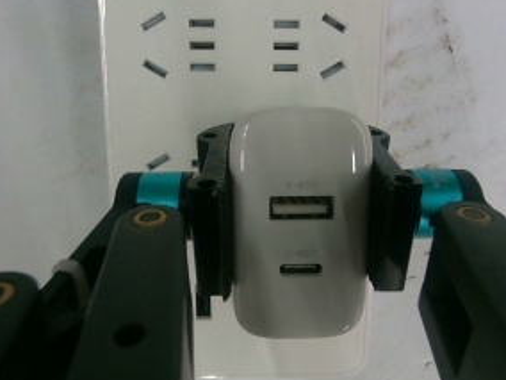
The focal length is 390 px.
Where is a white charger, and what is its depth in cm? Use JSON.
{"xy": [301, 156], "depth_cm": 9.0}
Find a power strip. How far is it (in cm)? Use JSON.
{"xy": [237, 40], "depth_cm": 11.6}
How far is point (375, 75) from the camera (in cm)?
11.9
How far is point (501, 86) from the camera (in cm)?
14.9
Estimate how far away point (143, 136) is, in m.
0.12
